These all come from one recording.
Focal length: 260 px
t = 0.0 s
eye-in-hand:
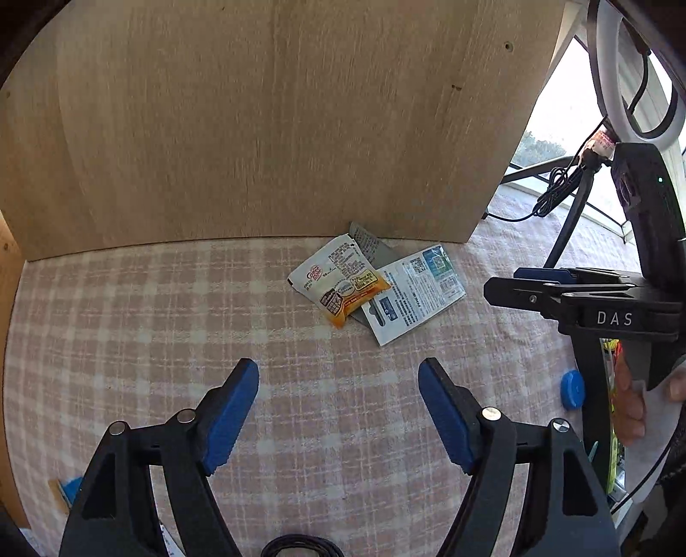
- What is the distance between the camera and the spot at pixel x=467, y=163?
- 180 mm
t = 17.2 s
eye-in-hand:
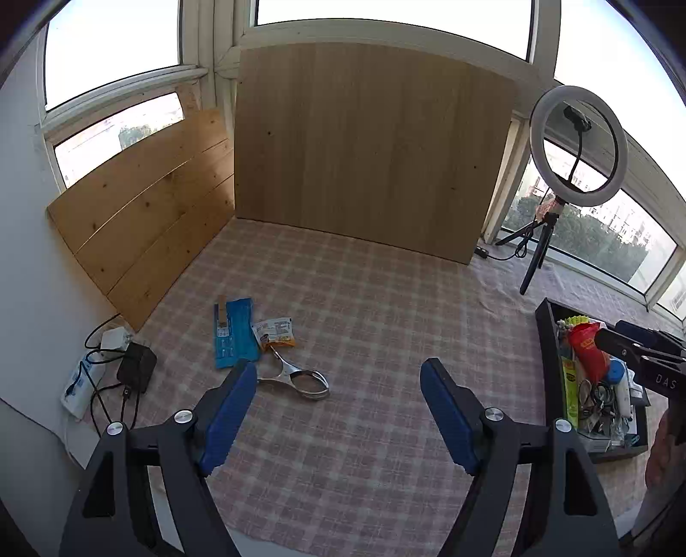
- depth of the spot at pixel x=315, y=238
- 538 mm
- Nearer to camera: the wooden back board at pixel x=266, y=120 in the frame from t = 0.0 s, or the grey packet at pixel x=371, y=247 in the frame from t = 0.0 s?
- the wooden back board
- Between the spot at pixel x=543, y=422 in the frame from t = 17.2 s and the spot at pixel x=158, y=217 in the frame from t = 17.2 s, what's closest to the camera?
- the spot at pixel x=543, y=422 in the frame from t = 17.2 s
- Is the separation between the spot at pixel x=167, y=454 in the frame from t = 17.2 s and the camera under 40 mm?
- no
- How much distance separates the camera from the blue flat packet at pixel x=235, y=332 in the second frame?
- 370 mm
